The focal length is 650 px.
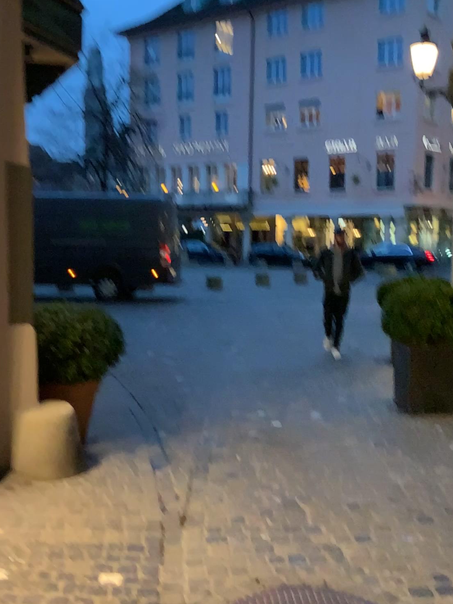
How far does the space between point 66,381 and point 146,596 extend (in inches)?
81.6

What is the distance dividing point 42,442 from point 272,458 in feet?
4.92

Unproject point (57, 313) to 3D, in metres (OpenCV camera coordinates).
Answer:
(-1.21, 0.08, 4.65)

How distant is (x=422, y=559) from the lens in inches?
116

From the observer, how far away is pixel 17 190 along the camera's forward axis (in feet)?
12.9

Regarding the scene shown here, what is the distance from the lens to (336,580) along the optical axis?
276 centimetres

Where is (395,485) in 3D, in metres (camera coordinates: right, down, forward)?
(0.99, 1.07, 3.86)

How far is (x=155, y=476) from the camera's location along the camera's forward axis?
13.2 feet

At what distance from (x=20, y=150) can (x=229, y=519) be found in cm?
247

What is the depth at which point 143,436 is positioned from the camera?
478 centimetres

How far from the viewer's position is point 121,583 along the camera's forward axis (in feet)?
8.87

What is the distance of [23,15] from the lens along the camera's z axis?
420 cm

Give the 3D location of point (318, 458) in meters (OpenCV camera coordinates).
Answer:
(0.61, 1.03, 4.37)

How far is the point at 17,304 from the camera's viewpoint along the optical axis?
13.1 ft

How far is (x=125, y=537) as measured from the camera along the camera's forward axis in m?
3.14
